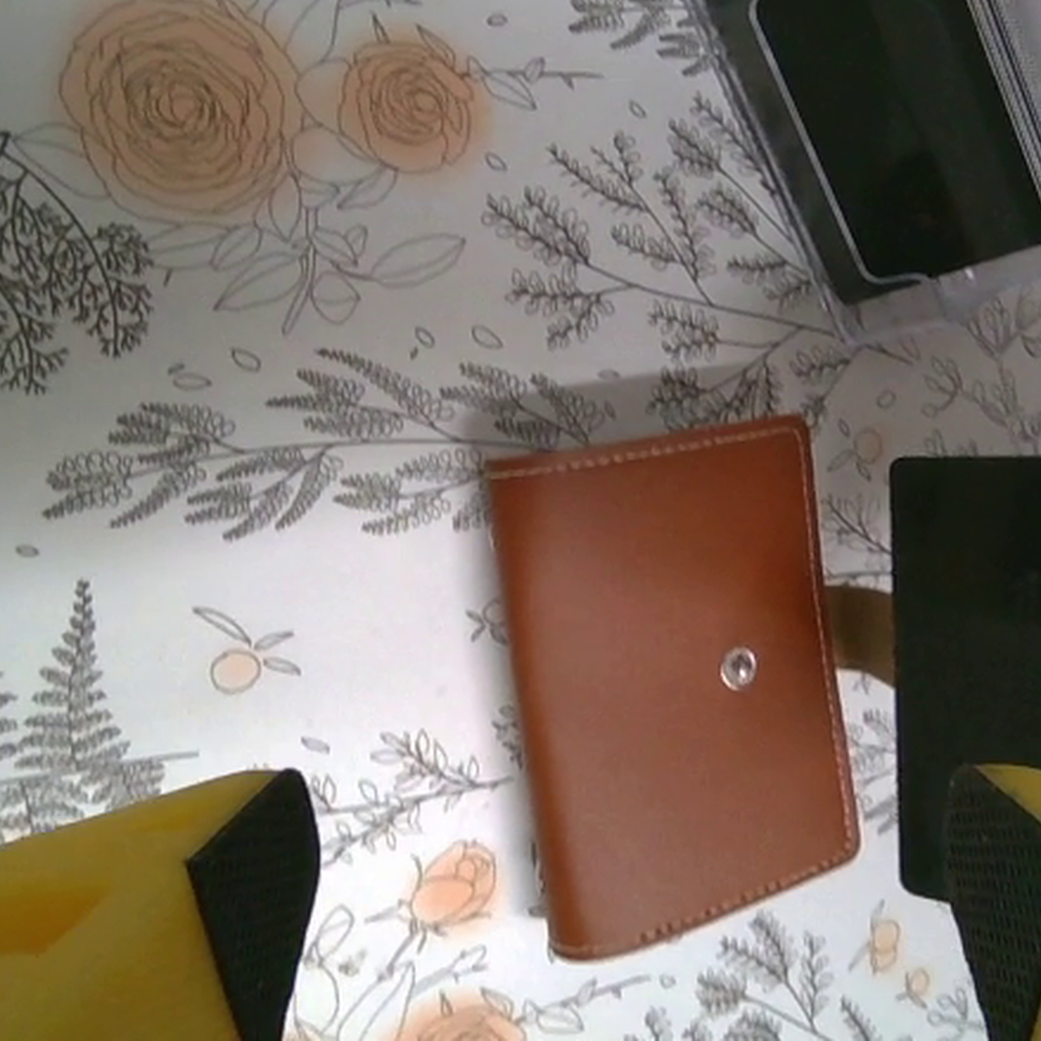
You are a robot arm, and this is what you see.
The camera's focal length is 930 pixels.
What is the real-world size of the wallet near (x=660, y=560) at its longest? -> 103 mm.
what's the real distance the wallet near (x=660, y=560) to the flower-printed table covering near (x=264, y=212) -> 103 mm.
